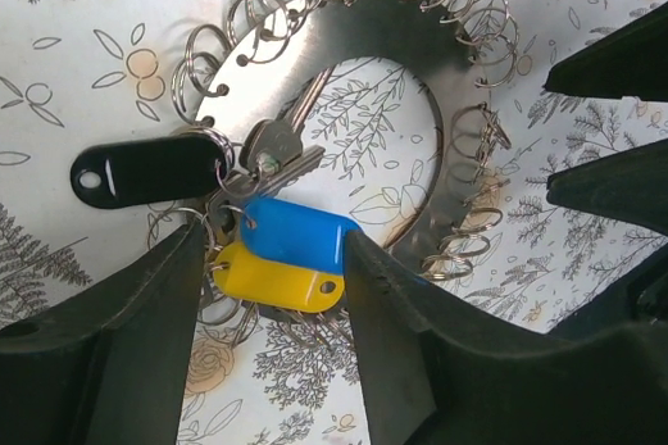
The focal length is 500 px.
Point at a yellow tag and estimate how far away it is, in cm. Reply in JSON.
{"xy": [267, 282], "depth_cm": 17.6}
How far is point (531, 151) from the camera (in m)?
0.245
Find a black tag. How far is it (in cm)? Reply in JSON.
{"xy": [145, 173], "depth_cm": 16.0}
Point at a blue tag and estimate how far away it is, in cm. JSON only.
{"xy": [296, 235], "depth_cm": 17.4}
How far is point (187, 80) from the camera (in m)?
0.163
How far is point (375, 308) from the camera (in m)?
0.101
